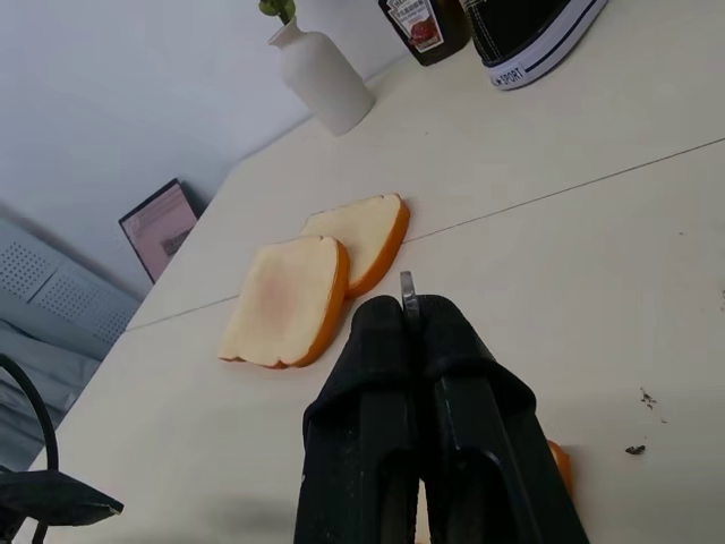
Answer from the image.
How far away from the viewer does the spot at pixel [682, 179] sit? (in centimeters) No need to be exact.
21 centimeters.
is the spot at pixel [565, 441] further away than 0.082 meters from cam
Yes.
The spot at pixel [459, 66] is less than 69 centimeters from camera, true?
Yes.
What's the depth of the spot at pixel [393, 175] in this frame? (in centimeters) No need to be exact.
40 centimeters.
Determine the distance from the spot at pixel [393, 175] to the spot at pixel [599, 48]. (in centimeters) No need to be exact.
18 centimeters.
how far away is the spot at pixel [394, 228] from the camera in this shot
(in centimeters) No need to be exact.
32 centimeters.
